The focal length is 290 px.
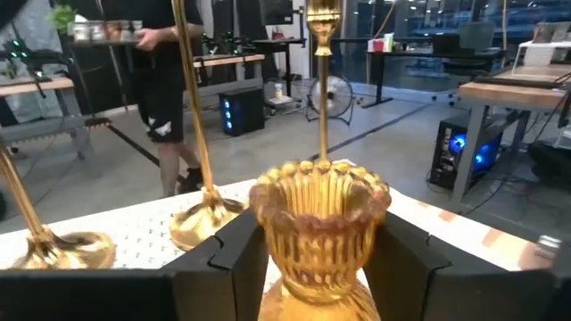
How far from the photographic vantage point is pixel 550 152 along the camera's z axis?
159.5 cm

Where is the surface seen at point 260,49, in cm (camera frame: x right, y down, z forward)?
(-34.3, -148.2, 375.8)

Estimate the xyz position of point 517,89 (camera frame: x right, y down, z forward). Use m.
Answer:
(1.006, -0.320, 1.242)

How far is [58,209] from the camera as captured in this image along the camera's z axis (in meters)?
2.099

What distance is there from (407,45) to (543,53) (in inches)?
98.15

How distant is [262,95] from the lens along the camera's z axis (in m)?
3.459

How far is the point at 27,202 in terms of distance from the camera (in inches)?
6.52

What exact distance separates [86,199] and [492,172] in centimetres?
300.2

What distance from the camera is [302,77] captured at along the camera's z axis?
5.104 m

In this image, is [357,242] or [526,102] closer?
[357,242]

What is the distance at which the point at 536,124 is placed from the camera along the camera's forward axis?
232.7 cm

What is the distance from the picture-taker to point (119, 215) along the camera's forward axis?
0.745 feet

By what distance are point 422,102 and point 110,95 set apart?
4328 mm

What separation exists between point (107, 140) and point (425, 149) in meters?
3.663

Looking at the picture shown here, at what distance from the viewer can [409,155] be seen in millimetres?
2731

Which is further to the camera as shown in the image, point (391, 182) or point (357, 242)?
point (391, 182)

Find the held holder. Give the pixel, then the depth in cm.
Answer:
(308, 249), 7.4 cm

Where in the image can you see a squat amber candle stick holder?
[318, 222]

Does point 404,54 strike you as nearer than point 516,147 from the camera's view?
No
